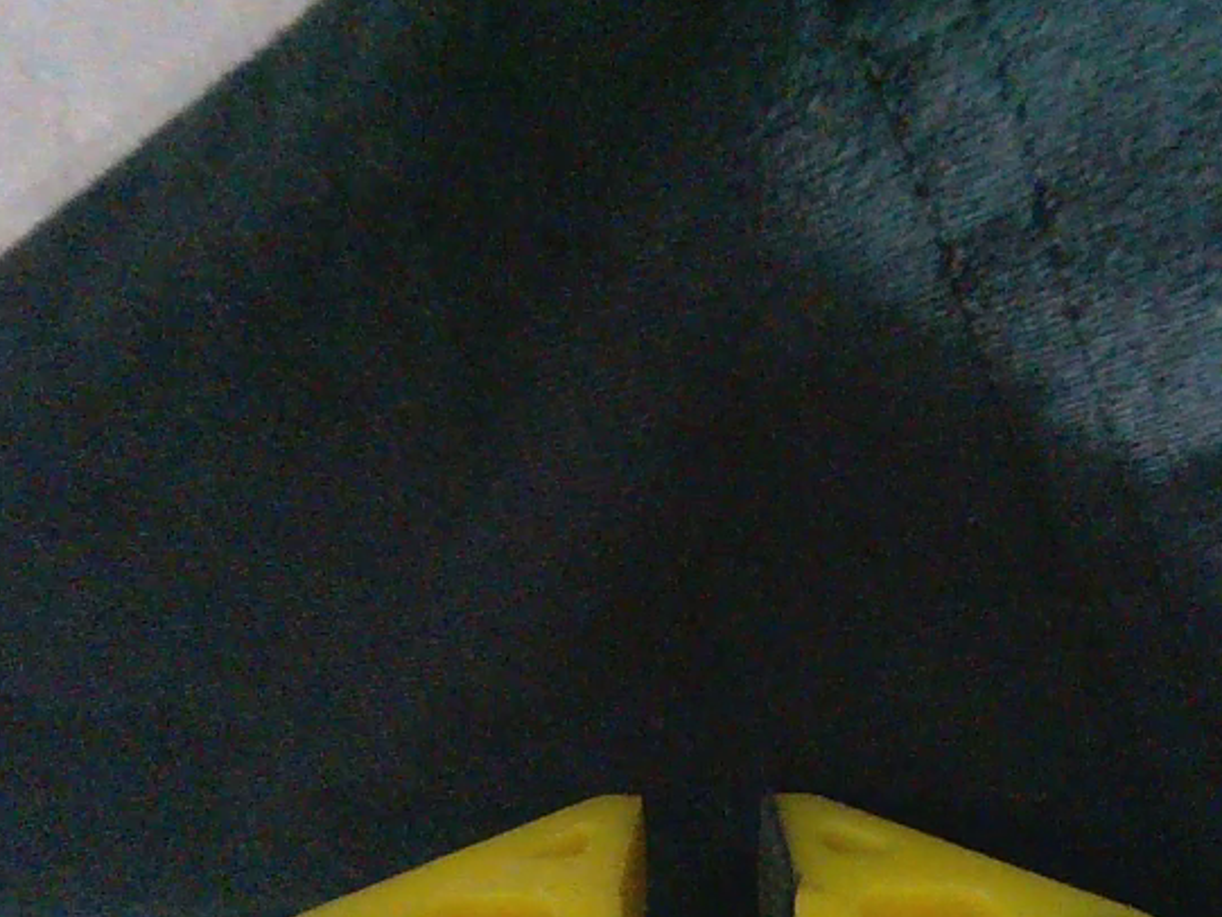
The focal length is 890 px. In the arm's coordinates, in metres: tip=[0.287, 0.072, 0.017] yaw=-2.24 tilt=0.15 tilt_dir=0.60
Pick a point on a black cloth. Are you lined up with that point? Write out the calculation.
Black cloth: at (696, 389)
Spot straight below the gripper: (708, 814)
Gap right in the image ≈ 0.000 m
Gap up in the image ≈ 0.048 m
Image right, in the arm's axes = (cos(yaw), sin(yaw)) = (cos(-2.24), sin(-2.24)) = (-0.620, -0.784)
Image up, in the arm's axes = (-sin(yaw), cos(yaw)) = (0.784, -0.620)
Move = gap right * image right + gap up * image up = 0.000 * (-0.620, -0.784) + 0.048 * (0.784, -0.620) = (0.038, -0.030) m
Target = tip + move = (0.287, 0.072) + (0.038, -0.030) = (0.325, 0.042) m
Length of the move = sqrt(0.038^2 + (-0.030)^2) = 0.048 m
Lined up (within 0.02 m)? 0.048 >= 0.02, so no
